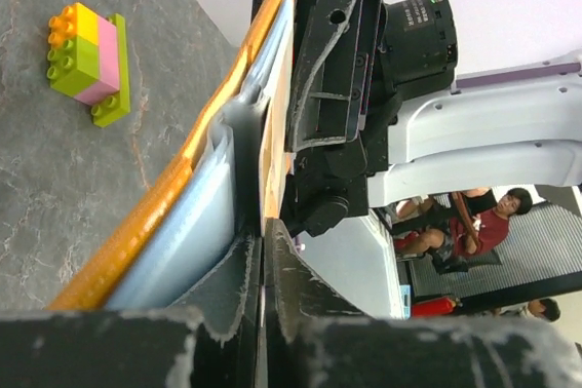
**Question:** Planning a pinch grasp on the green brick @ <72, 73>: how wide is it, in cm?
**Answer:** 3.6 cm.

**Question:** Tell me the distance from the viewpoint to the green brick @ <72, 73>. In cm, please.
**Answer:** 31.5 cm.

